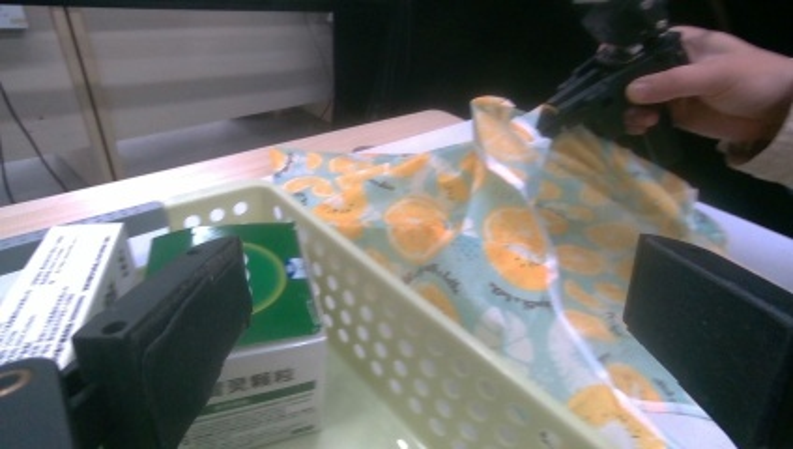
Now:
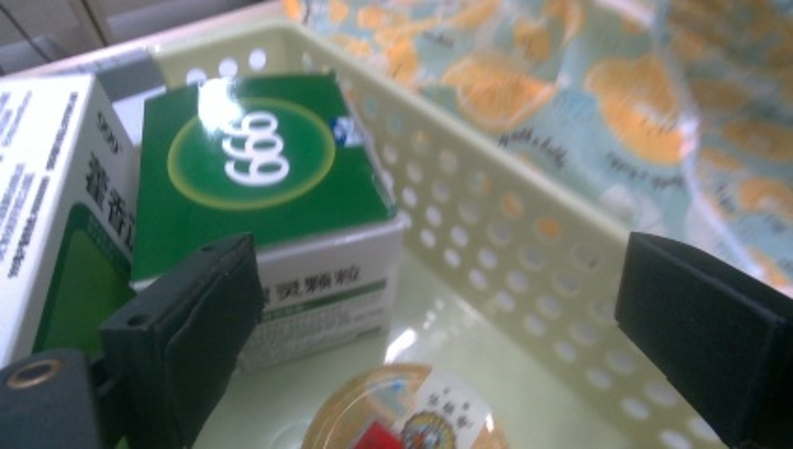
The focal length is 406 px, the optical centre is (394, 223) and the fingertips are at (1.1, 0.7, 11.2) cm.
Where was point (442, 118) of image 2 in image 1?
[366, 261]
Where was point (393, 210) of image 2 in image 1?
[318, 327]
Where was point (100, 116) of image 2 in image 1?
[120, 252]
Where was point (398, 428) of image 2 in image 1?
out of view
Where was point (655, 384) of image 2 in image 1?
out of view
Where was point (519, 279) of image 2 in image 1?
[422, 386]
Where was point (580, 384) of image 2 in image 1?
out of view
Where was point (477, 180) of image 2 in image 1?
[390, 307]
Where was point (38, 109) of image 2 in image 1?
[81, 248]
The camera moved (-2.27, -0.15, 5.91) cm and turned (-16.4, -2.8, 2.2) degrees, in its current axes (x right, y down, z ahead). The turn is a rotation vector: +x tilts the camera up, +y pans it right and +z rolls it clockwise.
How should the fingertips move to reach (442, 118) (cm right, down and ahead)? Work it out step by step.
In image 1: (366, 261)
Lens distortion: small
With the camera's turn undone = (366, 261) rotated by (16.4, 2.8, -2.2) degrees = (385, 144)
Disparity in x = 385 - 442 = -57 px
Pixels from centre = 385 - 394 = -9 px
Depth = (focal length * move right - pixels from centre * move ahead) / disparity = (406 * (-2.27) - (-9) * 5.91) / (-57) = (-921.62 - (-53.19)) / (-57) = -868.43 / (-57) = 15.2 cm
Right of the camera = (x - centre x) * depth / focal length = (442 - 394) * 15.2 / 406 = 1.8 cm
Down from the camera = (y - centre y) * depth / focal length = (118 - 223) * 15.2 / 406 = -3.9 cm
Offset = (right, down, depth) - fingertips = (1.8, -3.9, 15.2) - (1.1, 0.7, 11.2) = (0.7, -4.6, 4.0) cm
Is that point where the fingertips would close? no
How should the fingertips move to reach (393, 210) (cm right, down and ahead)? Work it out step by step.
In image 1: (318, 327)
Lens distortion: small
With the camera's turn undone = (318, 327) rotated by (16.4, 2.8, -2.2) degrees = (342, 211)
Disparity in x = 342 - 393 = -51 px
Pixels from centre = 342 - 394 = -52 px
Depth = (focal length * move right - pixels from centre * move ahead) / disparity = (406 * (-2.27) - (-52) * 5.91) / (-51) = (-921.62 - (-307.32)) / (-51) = -614.3 / (-51) = 12.0 cm
Right of the camera = (x - centre x) * depth / focal length = (393 - 394) * 12.0 / 406 = 0.0 cm
Down from the camera = (y - centre y) * depth / focal length = (210 - 223) * 12.0 / 406 = -0.4 cm
Offset = (right, down, depth) - fingertips = (0.0, -0.4, 12.0) - (1.1, 0.7, 11.2) = (-1.1, -1.1, 0.8) cm
Is that point where the fingertips would close? maybe
